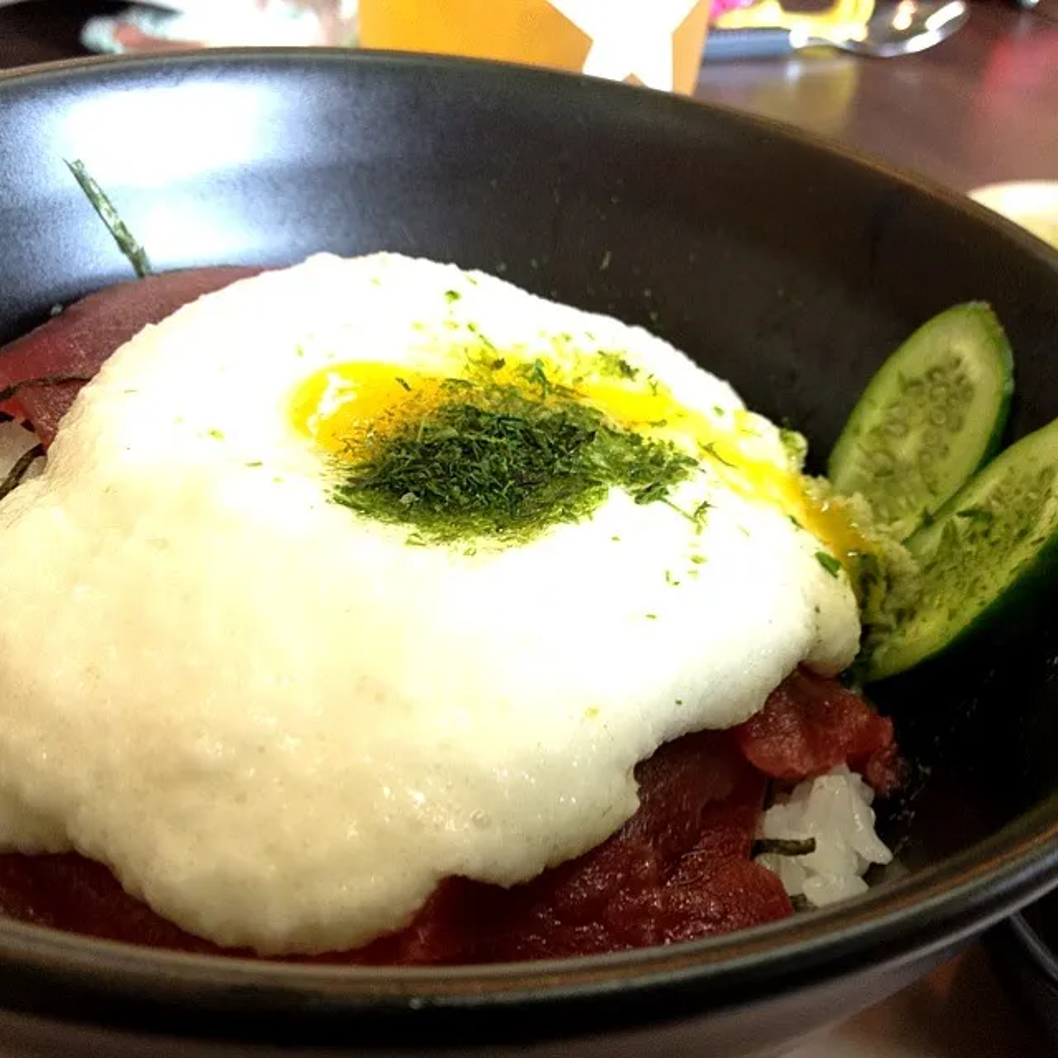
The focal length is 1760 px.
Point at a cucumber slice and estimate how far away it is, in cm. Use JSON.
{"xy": [928, 419], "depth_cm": 23.4}
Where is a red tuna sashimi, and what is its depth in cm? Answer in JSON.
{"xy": [820, 733], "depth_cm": 20.9}
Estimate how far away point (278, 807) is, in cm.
17.7
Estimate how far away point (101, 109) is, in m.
0.244
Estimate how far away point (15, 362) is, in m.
0.230
